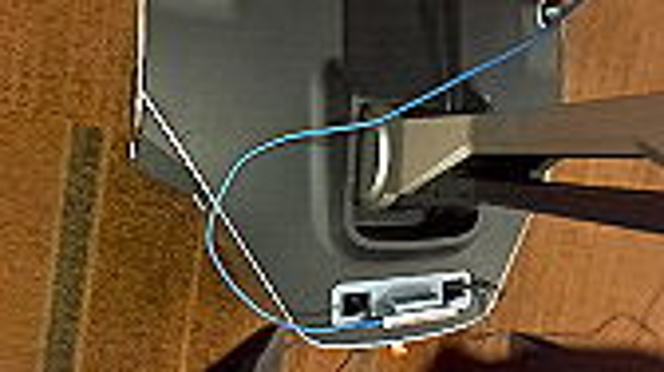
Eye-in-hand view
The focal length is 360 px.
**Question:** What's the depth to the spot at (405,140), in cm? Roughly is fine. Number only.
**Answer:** 36

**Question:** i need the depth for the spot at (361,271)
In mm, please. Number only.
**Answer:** 453

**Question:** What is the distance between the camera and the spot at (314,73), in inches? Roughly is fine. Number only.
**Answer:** 17

